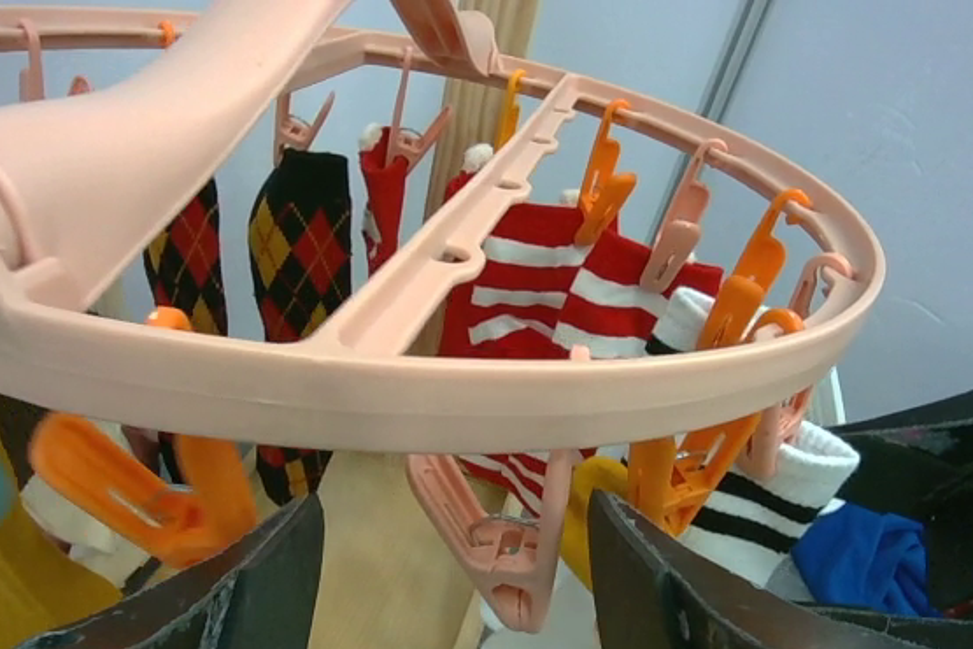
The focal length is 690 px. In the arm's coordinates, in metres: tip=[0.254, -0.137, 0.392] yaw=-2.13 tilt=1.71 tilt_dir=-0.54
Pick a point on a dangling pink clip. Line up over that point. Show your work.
Dangling pink clip: pixel (407, 144)
Spot straight below the gripper: below the picture
Gap right in the picture ≈ -0.024 m
Gap up in the picture ≈ 0.306 m
Picture right, in the arm's axes = (cos(yaw), sin(yaw)) = (cos(-2.13), sin(-2.13)) = (-0.531, -0.848)
Picture up, in the arm's axes = (-sin(yaw), cos(yaw)) = (0.848, -0.531)
Move = gap right · picture right + gap up · picture up = -0.024 · (-0.531, -0.848) + 0.306 · (0.848, -0.531) = (0.272, -0.142) m
Goal = tip + move = (0.254, -0.137) + (0.272, -0.142) = (0.526, -0.279) m
Distance to move = √(0.272² + (-0.142)²) = 0.307 m
Lined up before the move (within 0.02 m)? 0.307 ≥ 0.02, so no
